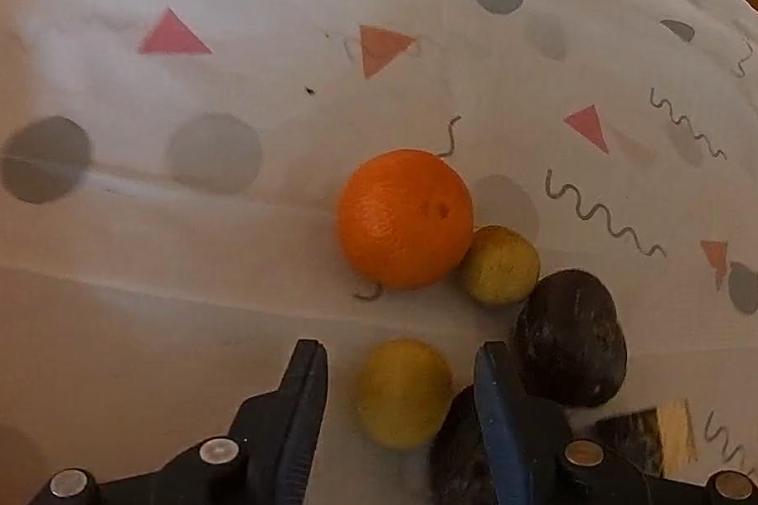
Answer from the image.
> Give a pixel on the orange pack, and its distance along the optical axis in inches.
There isn't an orange pack in this view.
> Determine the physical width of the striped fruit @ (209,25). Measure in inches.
I don't see a striped fruit.
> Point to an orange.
(405,217)
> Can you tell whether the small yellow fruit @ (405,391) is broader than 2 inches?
No.
